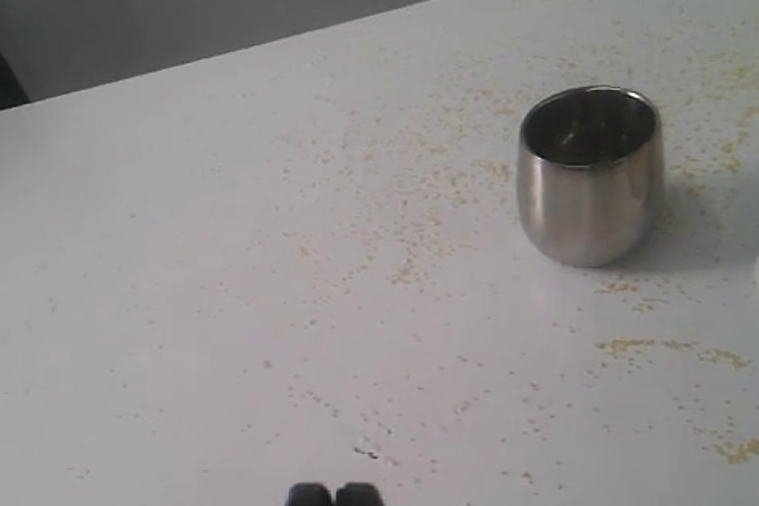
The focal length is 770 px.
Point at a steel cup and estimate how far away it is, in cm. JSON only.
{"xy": [590, 175], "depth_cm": 37.7}
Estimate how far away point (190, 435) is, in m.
0.421
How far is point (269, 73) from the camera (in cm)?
65.1
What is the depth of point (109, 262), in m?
0.539
